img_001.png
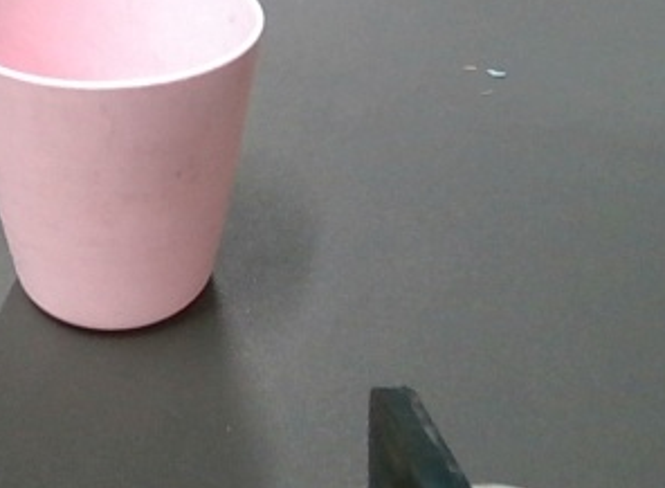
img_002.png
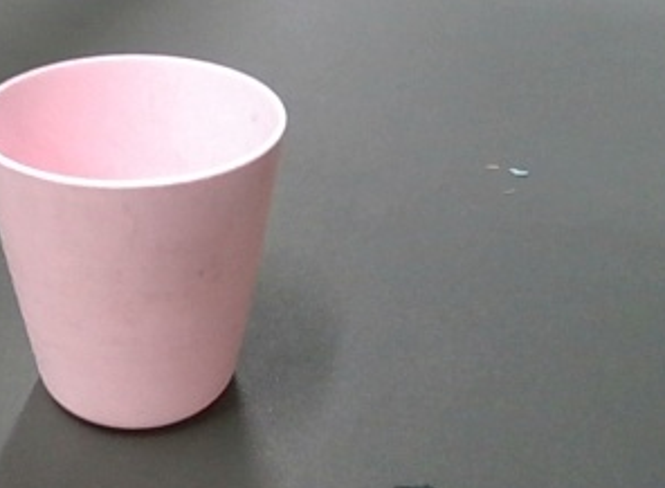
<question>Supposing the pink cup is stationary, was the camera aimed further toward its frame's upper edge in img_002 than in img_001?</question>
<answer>yes</answer>
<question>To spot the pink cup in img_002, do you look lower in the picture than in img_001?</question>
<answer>yes</answer>
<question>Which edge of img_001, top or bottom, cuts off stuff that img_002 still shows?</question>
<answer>top</answer>
